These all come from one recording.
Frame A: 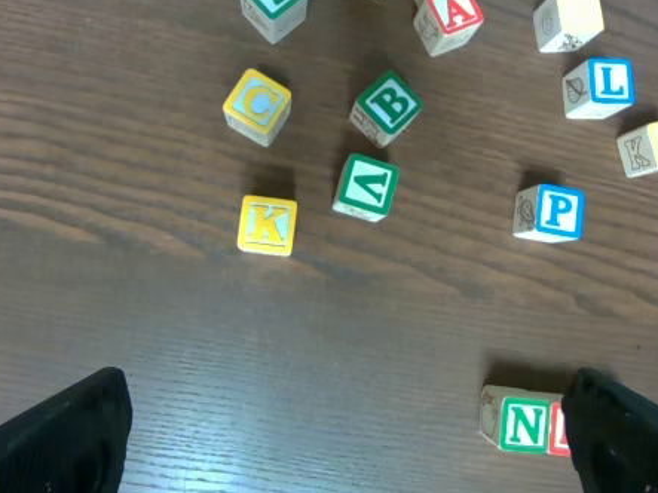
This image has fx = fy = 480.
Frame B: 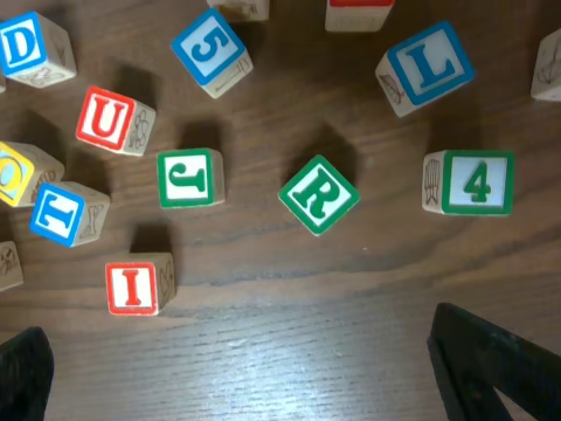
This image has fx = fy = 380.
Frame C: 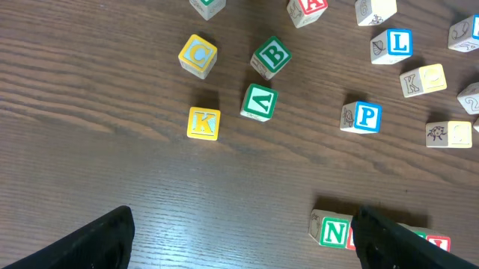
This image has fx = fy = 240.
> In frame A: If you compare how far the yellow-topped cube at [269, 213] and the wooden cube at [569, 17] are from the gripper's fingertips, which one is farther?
the wooden cube
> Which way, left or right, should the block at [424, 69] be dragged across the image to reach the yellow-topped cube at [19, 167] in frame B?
left
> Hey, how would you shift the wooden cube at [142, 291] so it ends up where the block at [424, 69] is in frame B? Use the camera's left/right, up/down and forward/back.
14 cm right / 11 cm up / 3 cm back
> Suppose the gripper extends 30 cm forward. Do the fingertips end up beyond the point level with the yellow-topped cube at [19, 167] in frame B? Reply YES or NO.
YES
